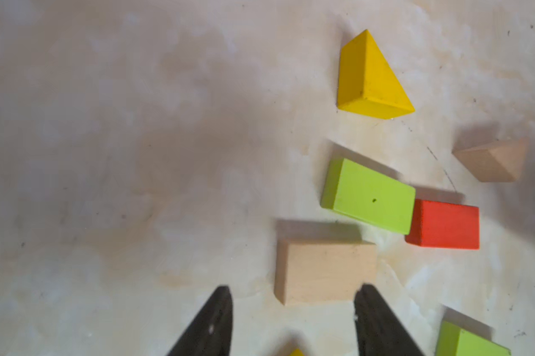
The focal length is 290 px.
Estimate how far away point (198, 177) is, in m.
0.150
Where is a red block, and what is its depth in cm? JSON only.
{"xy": [445, 225], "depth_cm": 19.8}
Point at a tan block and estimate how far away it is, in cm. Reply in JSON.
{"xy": [324, 269], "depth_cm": 15.7}
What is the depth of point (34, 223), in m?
0.120
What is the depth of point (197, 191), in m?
0.148
